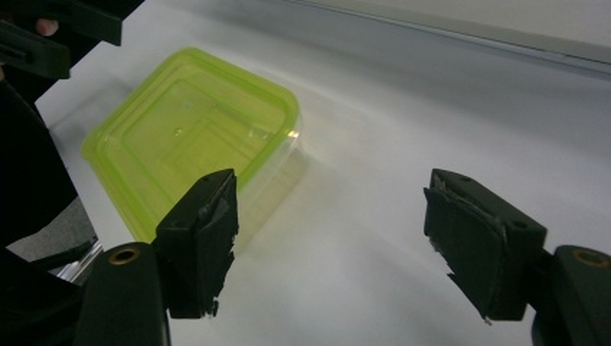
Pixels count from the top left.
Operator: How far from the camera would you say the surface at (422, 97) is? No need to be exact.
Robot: 20 cm
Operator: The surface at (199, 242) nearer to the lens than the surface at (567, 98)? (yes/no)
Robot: yes
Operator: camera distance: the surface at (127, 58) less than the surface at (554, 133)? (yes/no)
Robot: no
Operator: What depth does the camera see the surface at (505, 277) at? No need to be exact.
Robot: 7 cm
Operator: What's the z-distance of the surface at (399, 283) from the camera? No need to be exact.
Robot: 15 cm
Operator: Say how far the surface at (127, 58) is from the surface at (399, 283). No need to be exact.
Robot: 40 cm
